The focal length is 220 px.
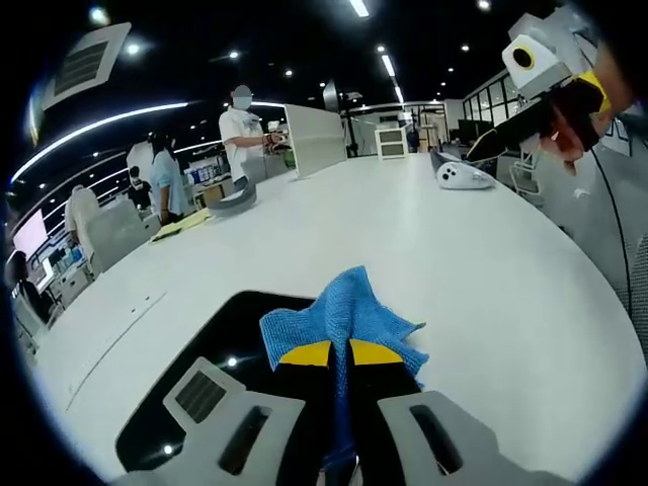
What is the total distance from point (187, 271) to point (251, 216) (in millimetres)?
247

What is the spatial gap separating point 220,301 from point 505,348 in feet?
0.854

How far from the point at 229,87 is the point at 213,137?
82.33 inches

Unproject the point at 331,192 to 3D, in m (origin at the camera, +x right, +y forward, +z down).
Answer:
(-0.012, 0.552, -0.146)

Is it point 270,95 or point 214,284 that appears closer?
point 214,284

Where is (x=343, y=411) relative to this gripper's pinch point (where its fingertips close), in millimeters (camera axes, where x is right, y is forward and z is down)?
(6, -46, 25)

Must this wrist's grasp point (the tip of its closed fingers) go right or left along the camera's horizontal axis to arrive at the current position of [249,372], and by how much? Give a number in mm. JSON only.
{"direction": "left", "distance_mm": 56}

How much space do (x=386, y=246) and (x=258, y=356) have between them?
18.0cm

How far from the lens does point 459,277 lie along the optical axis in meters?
0.171

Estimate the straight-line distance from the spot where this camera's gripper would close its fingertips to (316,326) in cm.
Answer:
1.0

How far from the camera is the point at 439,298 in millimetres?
155

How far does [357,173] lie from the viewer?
775 millimetres

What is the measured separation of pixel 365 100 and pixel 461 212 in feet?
21.652

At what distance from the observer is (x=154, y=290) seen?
0.805 ft

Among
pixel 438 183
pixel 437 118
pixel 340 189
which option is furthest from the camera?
pixel 437 118

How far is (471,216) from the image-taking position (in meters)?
0.282

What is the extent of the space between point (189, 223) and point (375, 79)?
584.3cm

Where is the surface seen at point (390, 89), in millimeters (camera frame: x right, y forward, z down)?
(1574, 4829, -4620)

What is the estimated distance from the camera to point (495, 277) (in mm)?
156

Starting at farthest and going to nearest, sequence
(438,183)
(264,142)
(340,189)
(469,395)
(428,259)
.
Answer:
(264,142)
(340,189)
(438,183)
(428,259)
(469,395)

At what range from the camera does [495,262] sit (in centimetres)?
17.4

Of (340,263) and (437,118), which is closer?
(340,263)

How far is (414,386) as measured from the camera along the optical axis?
0.206 feet

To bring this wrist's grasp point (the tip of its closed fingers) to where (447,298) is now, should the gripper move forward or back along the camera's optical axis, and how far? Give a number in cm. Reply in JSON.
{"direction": "forward", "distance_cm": 2.9}

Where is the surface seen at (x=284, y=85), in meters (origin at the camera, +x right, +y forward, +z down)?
(-1.262, 3.953, -3.928)

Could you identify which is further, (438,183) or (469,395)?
(438,183)

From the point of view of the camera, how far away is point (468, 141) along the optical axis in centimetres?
261.7
